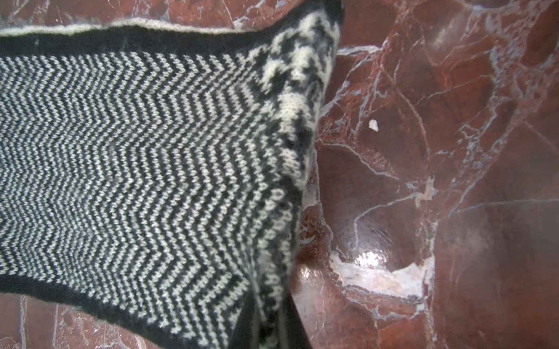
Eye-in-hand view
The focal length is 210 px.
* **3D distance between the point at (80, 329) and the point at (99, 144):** 15.8 cm
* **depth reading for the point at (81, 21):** 16.7 cm
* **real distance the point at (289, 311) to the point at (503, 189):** 14.7 cm
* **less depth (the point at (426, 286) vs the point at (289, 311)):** the point at (289, 311)
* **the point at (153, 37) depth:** 14.9 cm
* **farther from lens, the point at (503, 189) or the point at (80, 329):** the point at (80, 329)
